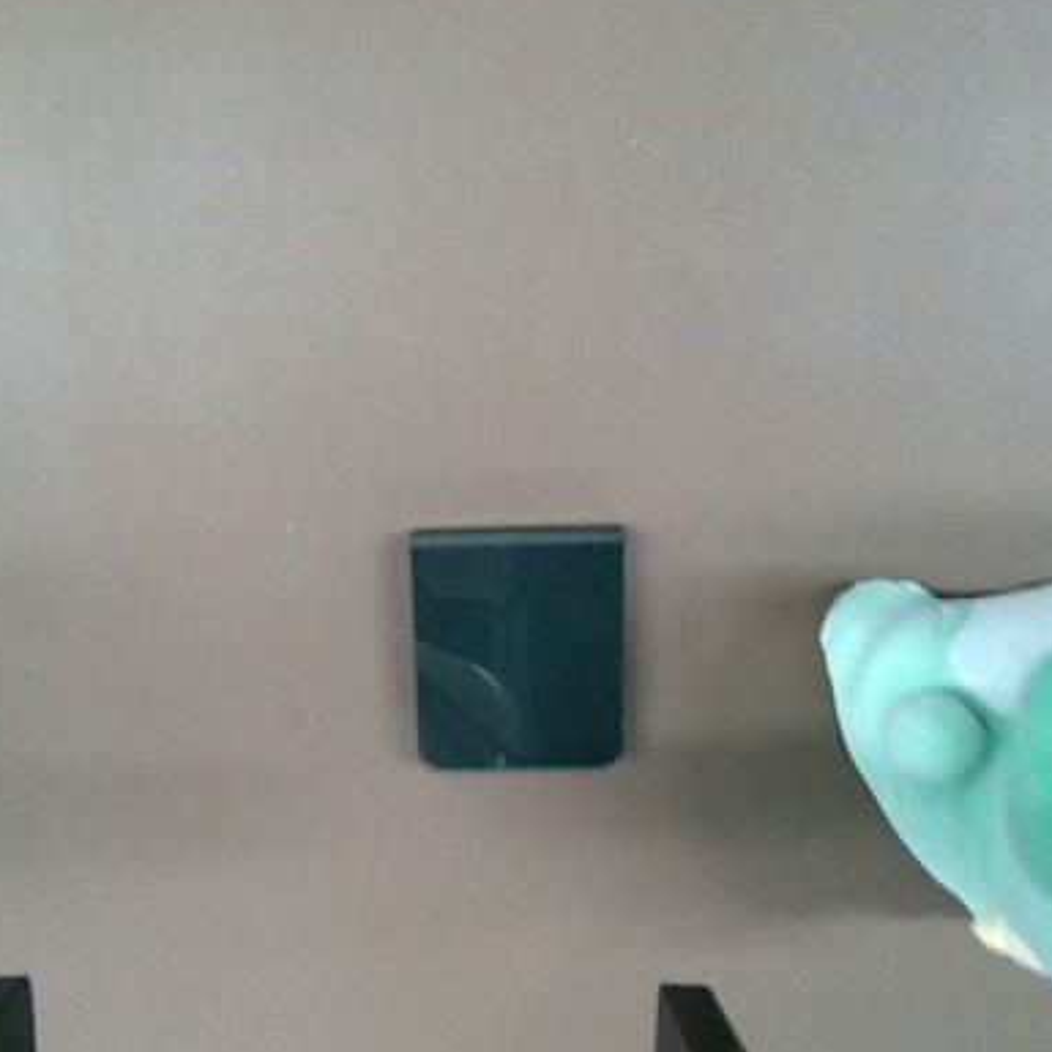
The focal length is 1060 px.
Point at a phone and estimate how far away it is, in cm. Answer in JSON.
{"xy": [517, 646], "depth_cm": 36.1}
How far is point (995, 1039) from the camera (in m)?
0.396
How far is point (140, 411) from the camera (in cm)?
35.9
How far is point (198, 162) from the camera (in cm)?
33.8
